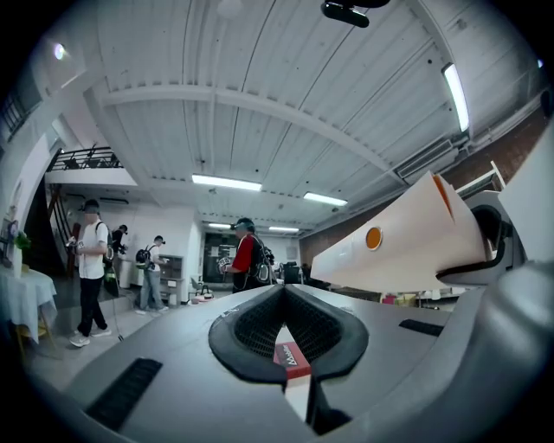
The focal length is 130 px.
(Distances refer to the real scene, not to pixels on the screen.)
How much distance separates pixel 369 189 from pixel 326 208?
1461 millimetres

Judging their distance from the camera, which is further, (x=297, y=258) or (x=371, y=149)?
(x=297, y=258)

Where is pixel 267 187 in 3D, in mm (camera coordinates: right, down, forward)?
(-285, -768, 2979)

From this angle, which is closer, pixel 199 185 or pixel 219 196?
pixel 199 185

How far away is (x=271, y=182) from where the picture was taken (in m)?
2.797

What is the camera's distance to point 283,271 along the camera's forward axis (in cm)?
407.7

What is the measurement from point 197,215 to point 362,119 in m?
4.882

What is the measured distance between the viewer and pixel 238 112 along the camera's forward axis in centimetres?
135.0

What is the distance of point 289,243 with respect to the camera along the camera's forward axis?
5.026m

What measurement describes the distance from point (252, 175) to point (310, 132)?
1375mm

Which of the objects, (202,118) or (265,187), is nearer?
(202,118)

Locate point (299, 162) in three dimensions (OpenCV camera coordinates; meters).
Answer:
(0.362, -1.067, 2.267)

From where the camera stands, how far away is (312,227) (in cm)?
525.1

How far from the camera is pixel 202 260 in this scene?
173.00 inches

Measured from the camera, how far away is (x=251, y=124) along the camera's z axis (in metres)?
1.528

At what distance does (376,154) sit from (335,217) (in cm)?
294.6

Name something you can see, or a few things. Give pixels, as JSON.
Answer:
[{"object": "box", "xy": [292, 359]}]

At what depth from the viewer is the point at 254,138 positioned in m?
1.763
